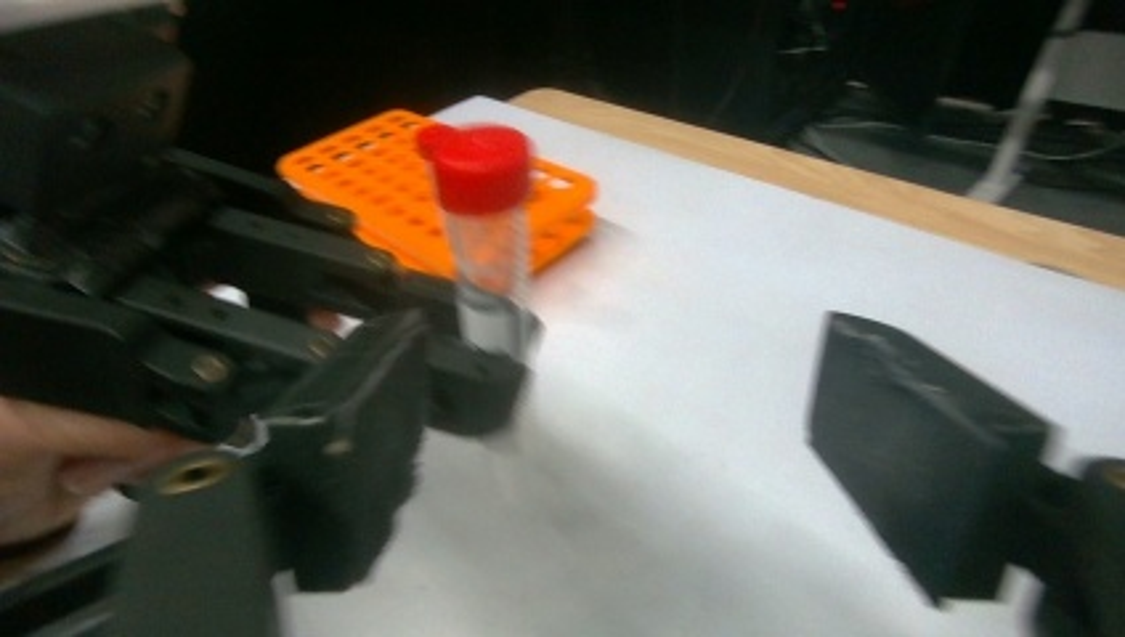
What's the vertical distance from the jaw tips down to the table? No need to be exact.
0.16m
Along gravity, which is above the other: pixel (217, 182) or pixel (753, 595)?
pixel (217, 182)
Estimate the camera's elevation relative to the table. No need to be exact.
0.24m
